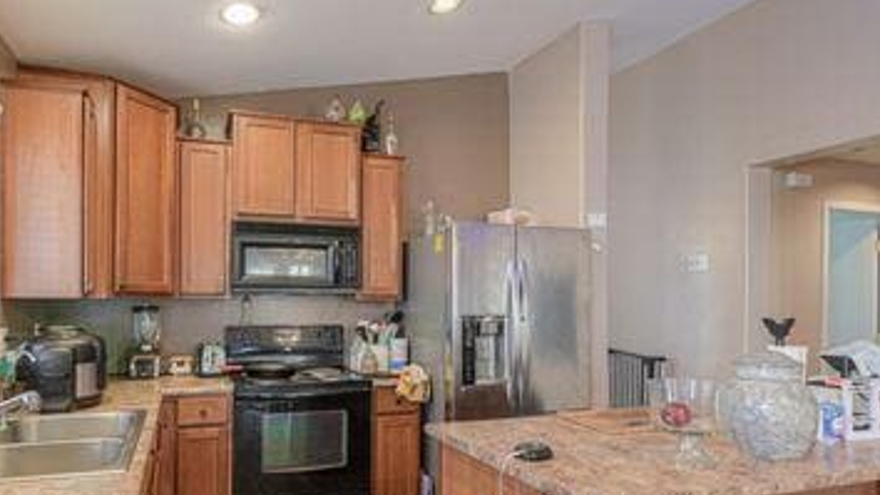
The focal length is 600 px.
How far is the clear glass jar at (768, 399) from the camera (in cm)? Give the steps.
Endpoints: (768, 351), (768, 461)
True span ≈ 29.8 cm
Span in the image = 461 - 351 = 110 px
Depth = focal length · true span / span in the image = 600 · 29.8 / 110 = 162.5 cm
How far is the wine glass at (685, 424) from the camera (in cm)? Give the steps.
Endpoints: (682, 377), (682, 466)
True span ≈ 27.3 cm
Span in the image = 466 - 377 = 89 px
Depth = focal length · true span / span in the image = 600 · 27.3 / 89 = 184.0 cm
